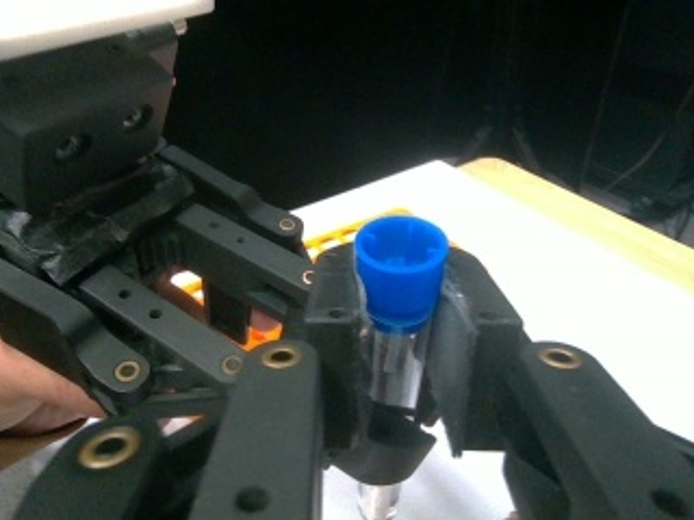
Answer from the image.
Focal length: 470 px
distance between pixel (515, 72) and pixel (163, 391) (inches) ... 63
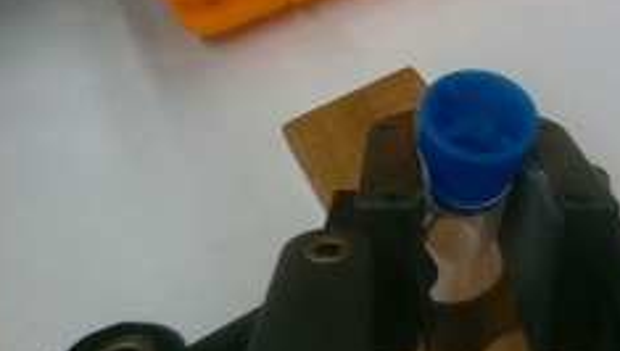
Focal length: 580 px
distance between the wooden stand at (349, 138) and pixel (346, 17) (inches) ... 6
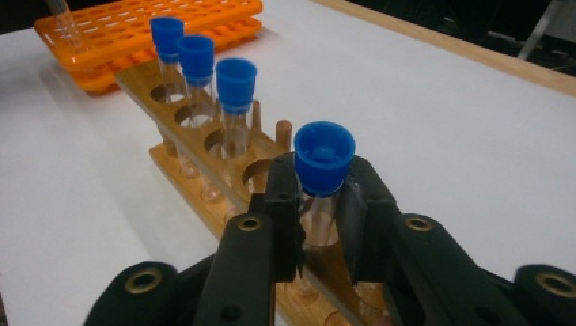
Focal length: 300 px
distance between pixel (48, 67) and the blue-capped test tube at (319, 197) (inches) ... 17
